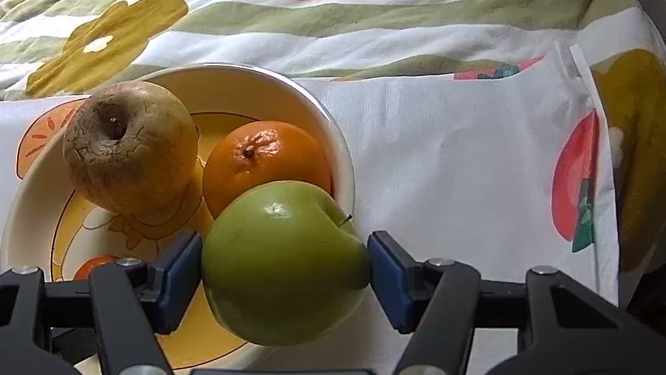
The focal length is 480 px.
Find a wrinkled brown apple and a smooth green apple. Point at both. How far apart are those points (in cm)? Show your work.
Wrinkled brown apple: at (131, 142), depth ≈ 22.1 cm
Smooth green apple: at (286, 263), depth ≈ 11.4 cm
Gap across the image ≈ 7.8 cm
Depth gap = 22.1 − 11.4 = 10.7 cm
Distance = √(gap across the image² + depth gap²) = √(7.8² + 10.7²) = 13.2 cm
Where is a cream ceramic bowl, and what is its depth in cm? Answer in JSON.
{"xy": [56, 231], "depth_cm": 26.2}
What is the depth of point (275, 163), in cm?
20.3
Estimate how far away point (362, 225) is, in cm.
23.2
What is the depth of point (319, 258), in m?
0.115
